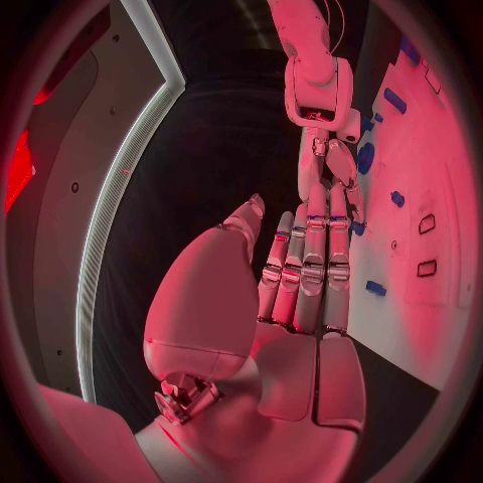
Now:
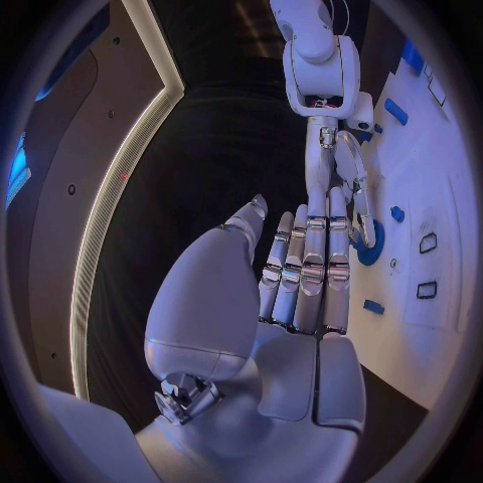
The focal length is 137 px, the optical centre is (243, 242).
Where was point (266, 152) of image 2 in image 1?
[267, 143]
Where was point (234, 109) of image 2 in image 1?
[236, 101]
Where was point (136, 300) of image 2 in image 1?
[141, 292]
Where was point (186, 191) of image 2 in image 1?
[189, 184]
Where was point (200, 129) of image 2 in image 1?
[202, 122]
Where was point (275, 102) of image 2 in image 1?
[276, 93]
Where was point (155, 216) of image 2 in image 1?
[158, 210]
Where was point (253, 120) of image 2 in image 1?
[254, 112]
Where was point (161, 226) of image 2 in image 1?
[165, 219]
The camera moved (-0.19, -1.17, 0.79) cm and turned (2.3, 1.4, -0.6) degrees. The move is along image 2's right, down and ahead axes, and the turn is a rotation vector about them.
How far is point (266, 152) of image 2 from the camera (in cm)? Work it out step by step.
Match in image 1: (267, 143)
Lens distortion: too large to triangulate
Estimated depth ≈ 72.0 cm
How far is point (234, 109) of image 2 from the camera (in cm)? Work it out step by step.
Match in image 1: (236, 101)
Lens distortion: small
Corrected for the turn = (236, 101) rotated by (-2.3, -1.4, 0.6) degrees = (234, 112)
Parallax in y = 112 - 109 = 3 px, too small to triangulate
Estimated depth ≈ 90.2 cm
